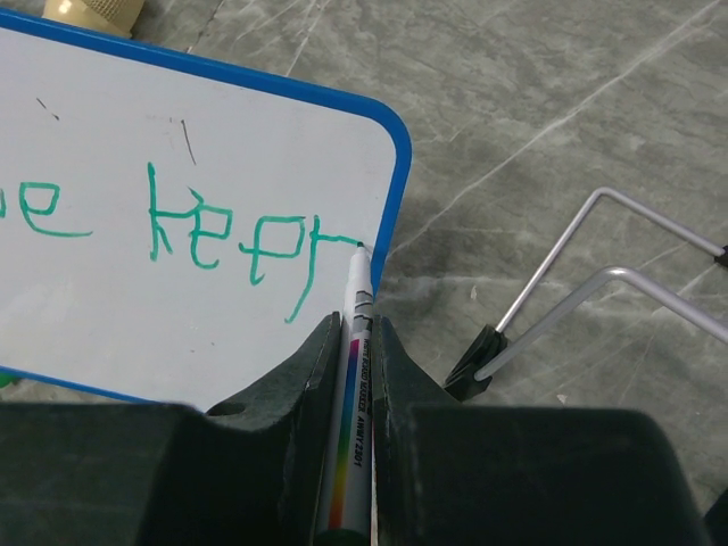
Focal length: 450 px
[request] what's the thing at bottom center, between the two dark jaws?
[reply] A marker pen
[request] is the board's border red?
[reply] No, it's blue
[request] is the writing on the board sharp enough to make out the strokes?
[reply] Yes, strokes are clear
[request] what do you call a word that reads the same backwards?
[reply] A palindrome
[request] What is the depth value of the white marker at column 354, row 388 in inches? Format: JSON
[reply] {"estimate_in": 4.2}
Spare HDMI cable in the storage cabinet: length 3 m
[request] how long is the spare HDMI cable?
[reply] 3 m
